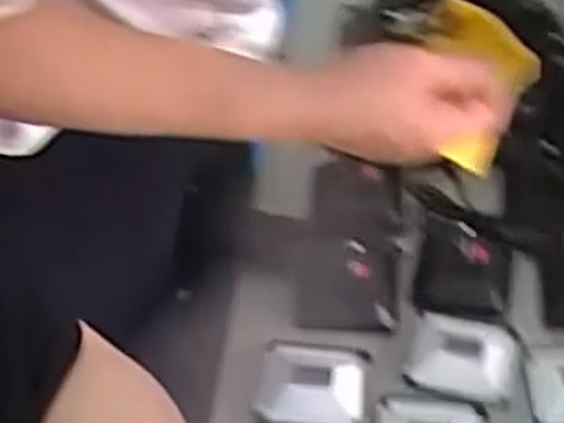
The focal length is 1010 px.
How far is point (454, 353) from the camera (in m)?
0.742
